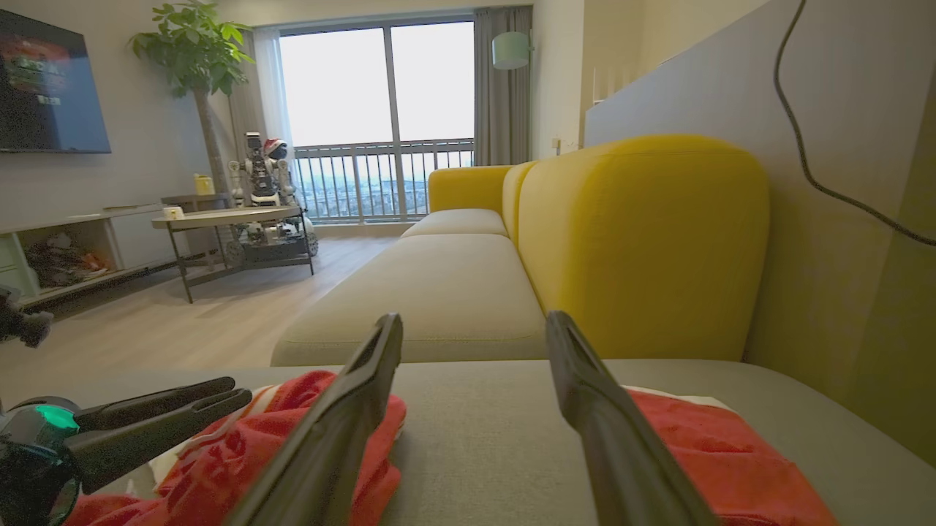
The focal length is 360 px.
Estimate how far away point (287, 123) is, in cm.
384.8
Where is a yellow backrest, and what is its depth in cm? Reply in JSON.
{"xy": [645, 209], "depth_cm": 54.3}
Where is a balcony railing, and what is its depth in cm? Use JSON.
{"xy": [355, 191], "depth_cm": 408.1}
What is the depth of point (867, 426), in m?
0.358
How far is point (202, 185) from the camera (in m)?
2.810
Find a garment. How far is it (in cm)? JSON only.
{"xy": [216, 470], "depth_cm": 20.7}
